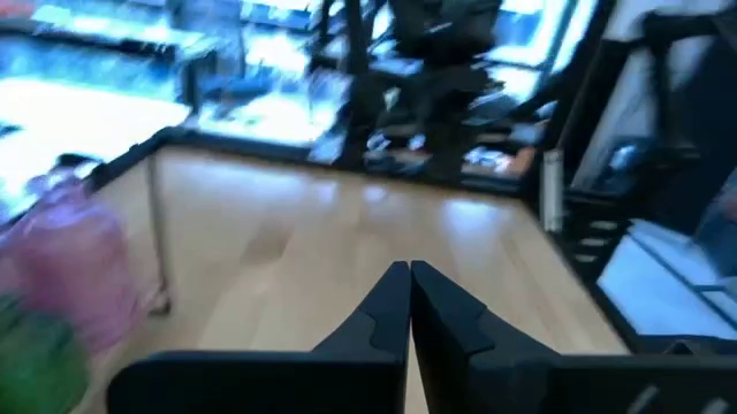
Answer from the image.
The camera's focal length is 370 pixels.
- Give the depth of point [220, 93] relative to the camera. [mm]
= 2499
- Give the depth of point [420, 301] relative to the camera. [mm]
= 86
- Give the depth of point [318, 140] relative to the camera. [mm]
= 802
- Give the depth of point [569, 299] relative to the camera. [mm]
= 502
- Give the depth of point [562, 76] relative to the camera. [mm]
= 636
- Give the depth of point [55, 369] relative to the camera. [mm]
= 217
